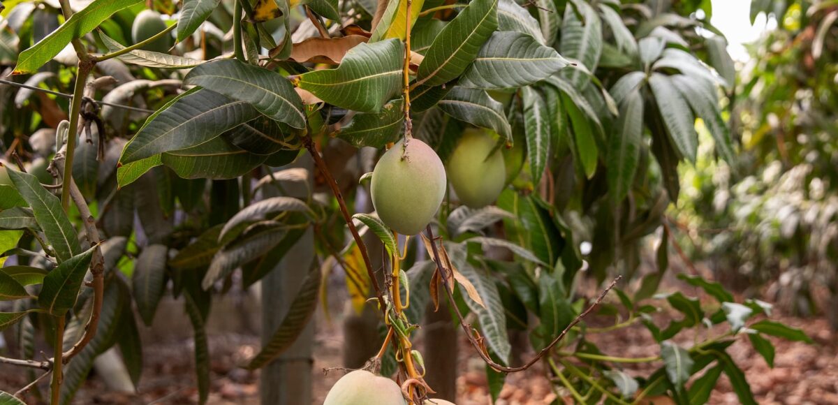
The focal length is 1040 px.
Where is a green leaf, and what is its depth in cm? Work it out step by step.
Pixel: (186, 124)
Endpoints: (122, 151), (246, 102)
Apparent size = √((246 − 122)² + (151 − 102)²) = 133 px
Physical size ≈ 14.3 cm
Distance from the camera = focal length × physical size / apparent size = 1040 × 14.3 / 133 = 111.8 cm
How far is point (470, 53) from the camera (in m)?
1.179
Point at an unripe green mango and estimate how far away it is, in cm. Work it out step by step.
Pixel: (408, 186)
Endpoints: (401, 233), (415, 138)
Apparent size = √((415 − 401)² + (233 − 138)²) = 96 px
Physical size ≈ 10.2 cm
Distance from the camera = focal length × physical size / apparent size = 1040 × 10.2 / 96 = 110.5 cm
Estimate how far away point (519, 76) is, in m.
1.199
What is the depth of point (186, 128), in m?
1.108
